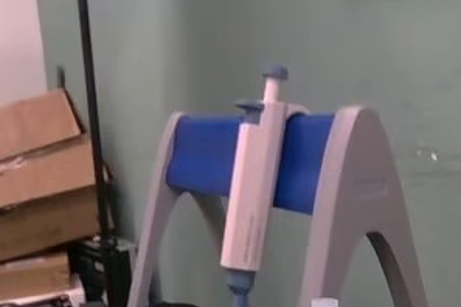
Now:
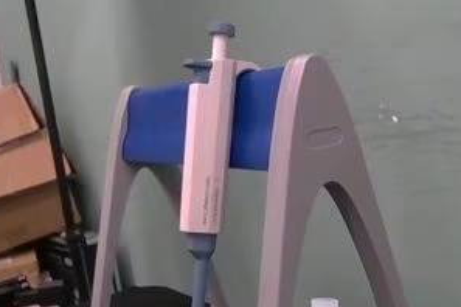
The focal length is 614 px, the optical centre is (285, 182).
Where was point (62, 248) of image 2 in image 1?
[94, 253]
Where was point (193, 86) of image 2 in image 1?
[243, 125]
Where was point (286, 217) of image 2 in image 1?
[327, 264]
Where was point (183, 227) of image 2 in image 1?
[224, 262]
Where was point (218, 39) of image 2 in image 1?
[270, 82]
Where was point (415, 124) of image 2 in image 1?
[454, 164]
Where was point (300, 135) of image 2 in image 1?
[346, 185]
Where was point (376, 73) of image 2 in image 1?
[418, 110]
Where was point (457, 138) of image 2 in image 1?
out of view
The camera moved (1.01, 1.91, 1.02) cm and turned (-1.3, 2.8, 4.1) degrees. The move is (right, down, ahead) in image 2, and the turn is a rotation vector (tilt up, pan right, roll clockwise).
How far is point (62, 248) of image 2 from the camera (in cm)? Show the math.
Same point in image 1: (94, 253)
Lens distortion: small
With the camera's turn undone = (94, 253) rotated by (1.3, -2.8, -4.1) degrees = (66, 255)
Parallax in y = 255 - 248 = 7 px, too small to triangulate
Depth ≈ 175.4 cm
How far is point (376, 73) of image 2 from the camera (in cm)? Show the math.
Same point in image 1: (418, 110)
Lens distortion: small
With the camera's turn undone = (418, 110) rotated by (1.3, -2.8, -4.1) degrees = (381, 88)
Parallax in y = 88 - 73 = 15 px
Pixels from centre = 88 - 182 = -94 px
Depth = (focal length × move down - pixels from centre × move ahead) / parallax = (614 × 1.91 - (-94) × 1.02) / 15 = (1172.74 - (-95.88)) / 15 = 1268.62 / 15 = 84.6 cm
